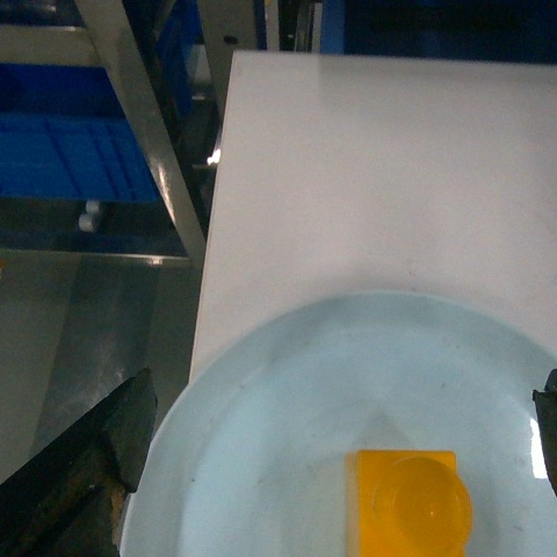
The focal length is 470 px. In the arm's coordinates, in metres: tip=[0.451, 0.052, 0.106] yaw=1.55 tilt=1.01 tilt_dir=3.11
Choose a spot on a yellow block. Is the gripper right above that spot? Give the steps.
Yellow block: at (407, 498)
Going straight down, the gripper lands at: (325, 452)
Offset right in the picture ≈ 0.018 m
Offset up in the picture ≈ -0.020 m
Picture right, in the arm's axes = (cos(yaw), sin(yaw)) = (cos(1.55), sin(1.55)) = (0.021, 1.000)
Picture up, in the arm's axes = (-sin(yaw), cos(yaw)) = (-1.000, 0.021)
Move = offset right × picture right + offset up × picture up = 0.018 × (0.021, 1.000) + (-0.020) × (-1.000, 0.021) = (0.020, 0.018) m
Goal = tip + move = (0.451, 0.052) + (0.020, 0.018) = (0.471, 0.070) m
Length of the move = √(0.020² + 0.018²) = 0.027 m
Lined up (within 0.02 m)? 0.027 ≥ 0.02, so no
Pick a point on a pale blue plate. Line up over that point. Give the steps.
Pale blue plate: at (384, 370)
Going straight down, the gripper lands at: (325, 452)
Offset right in the picture ≈ 0.025 m
Offset up in the picture ≈ 0.032 m
Picture right, in the arm's axes = (cos(yaw), sin(yaw)) = (cos(1.55), sin(1.55)) = (0.021, 1.000)
Picture up, in the arm's axes = (-sin(yaw), cos(yaw)) = (-1.000, 0.021)
Move = offset right × picture right + offset up × picture up = 0.025 × (0.021, 1.000) + 0.032 × (-1.000, 0.021) = (-0.031, 0.026) m
Goal = tip + move = (0.451, 0.052) + (-0.031, 0.026) = (0.420, 0.078) m
Length of the move = √((-0.031)² + 0.026²) = 0.040 m
Lined up to begin with (within 0.02 m)? 0.040 ≥ 0.02, so no
